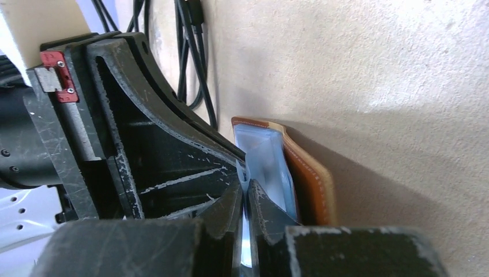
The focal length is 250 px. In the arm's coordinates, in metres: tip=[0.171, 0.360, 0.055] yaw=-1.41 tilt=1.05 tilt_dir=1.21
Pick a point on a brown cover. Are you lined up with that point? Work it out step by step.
Brown cover: at (311, 176)
Where the gripper would land if lowered vertically: (298, 168)
Offset right in the image ~ 0.032 m
Offset up in the image ~ 0.016 m (as if seen from straight overhead; perspective puts the point's pixel below the landing spot)
Image right, in the arm's axes = (cos(yaw), sin(yaw)) = (cos(-1.41), sin(-1.41)) = (0.160, -0.987)
Image up, in the arm's axes = (-sin(yaw), cos(yaw)) = (0.987, 0.160)
Move = offset right * image right + offset up * image up = 0.032 * (0.160, -0.987) + 0.016 * (0.987, 0.160) = (0.021, -0.029) m
New position = tip + move = (0.171, 0.360) + (0.021, -0.029) = (0.192, 0.331) m
Distance to move = sqrt(0.021**2 + (-0.029)**2) = 0.036 m
Lined up (within 0.02 m)? 0.036 >= 0.02, so no
